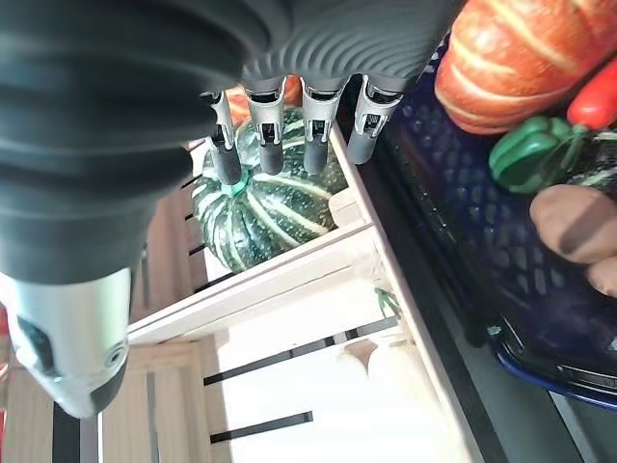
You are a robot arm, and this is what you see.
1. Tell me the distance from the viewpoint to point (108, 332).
Depth: 0.079 meters.
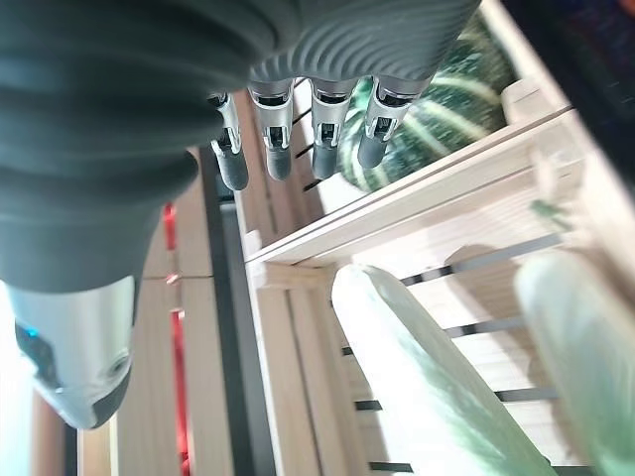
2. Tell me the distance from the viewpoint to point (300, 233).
Depth: 0.341 meters.
